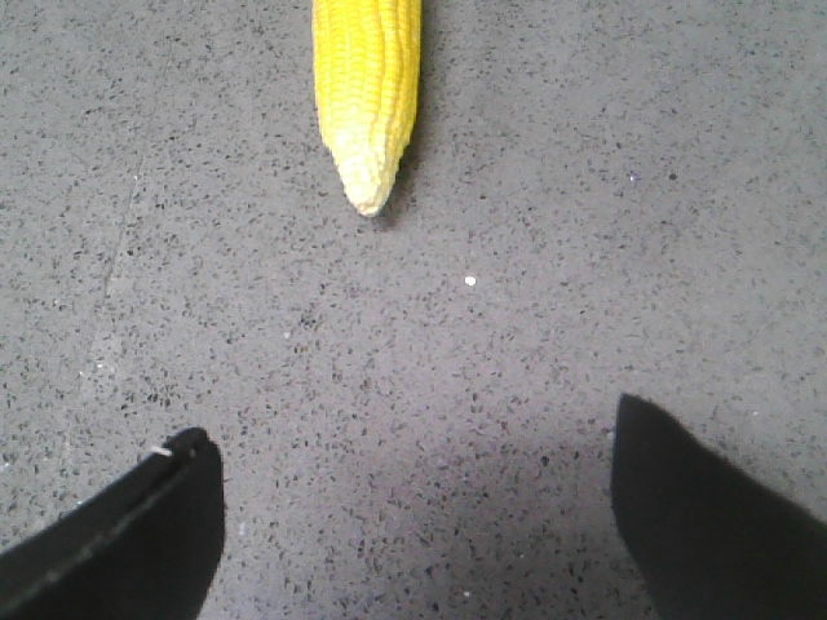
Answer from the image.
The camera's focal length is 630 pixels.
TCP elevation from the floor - 11 centimeters.
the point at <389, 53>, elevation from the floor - 4 centimeters.
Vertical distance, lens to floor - 23 centimeters.
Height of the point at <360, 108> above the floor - 4 centimeters.
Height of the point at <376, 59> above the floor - 4 centimeters.
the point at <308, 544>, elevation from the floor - 0 centimeters.
